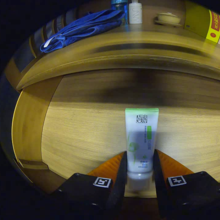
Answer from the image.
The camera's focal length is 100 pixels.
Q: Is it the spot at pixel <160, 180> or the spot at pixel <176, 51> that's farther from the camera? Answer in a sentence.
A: Between the spot at pixel <160, 180> and the spot at pixel <176, 51>, the greater distance from the camera belongs to the spot at pixel <176, 51>.
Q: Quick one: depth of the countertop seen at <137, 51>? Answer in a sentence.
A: The range from the camera to the countertop seen at <137, 51> is 4.5 inches.
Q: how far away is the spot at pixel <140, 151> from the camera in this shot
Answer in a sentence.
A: The camera is separated from the spot at pixel <140, 151> by 4.1 inches.
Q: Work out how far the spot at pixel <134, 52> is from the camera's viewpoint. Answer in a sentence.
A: From where the picture was taken, the spot at pixel <134, 52> is about 4.5 inches away.
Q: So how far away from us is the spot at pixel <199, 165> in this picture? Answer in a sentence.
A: The spot at pixel <199, 165> appears at a camera distance of 3.3 inches.
